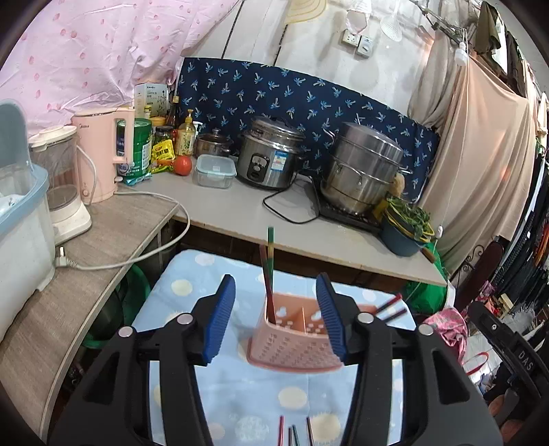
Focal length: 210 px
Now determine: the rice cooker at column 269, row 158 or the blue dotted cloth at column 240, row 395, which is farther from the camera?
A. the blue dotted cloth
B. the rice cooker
B
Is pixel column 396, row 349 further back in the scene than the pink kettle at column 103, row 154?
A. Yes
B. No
B
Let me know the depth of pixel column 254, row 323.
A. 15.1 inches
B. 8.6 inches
A
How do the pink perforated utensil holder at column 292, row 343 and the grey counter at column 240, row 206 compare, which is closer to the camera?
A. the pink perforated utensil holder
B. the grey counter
A
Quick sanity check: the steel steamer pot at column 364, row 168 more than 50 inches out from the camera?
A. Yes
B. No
B
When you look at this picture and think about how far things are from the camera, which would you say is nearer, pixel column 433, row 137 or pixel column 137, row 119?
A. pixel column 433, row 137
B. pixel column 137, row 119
B
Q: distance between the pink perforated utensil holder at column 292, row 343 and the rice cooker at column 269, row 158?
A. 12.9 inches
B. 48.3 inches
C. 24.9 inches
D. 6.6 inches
C
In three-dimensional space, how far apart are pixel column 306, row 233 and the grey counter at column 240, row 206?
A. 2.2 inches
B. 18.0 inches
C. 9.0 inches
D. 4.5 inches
C
